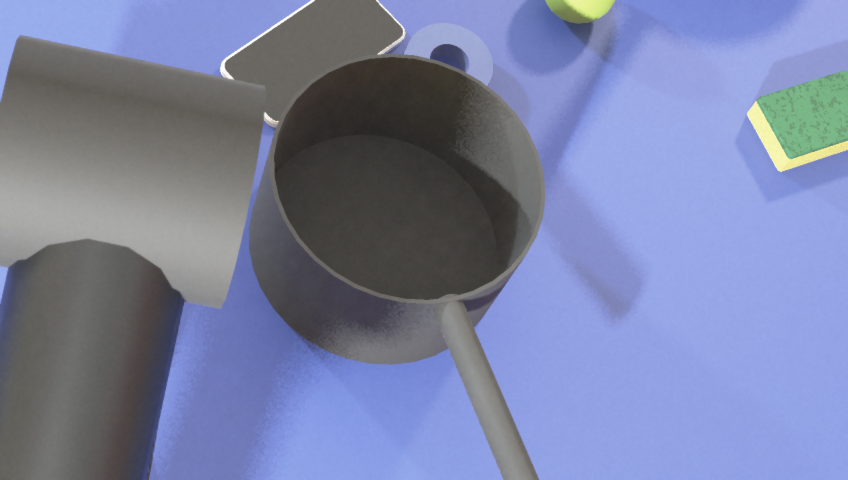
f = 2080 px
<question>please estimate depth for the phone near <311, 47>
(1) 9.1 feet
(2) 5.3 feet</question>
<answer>2</answer>
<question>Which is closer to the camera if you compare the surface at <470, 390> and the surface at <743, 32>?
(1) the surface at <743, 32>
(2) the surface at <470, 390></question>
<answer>2</answer>
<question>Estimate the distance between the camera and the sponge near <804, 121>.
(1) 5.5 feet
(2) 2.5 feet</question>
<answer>1</answer>
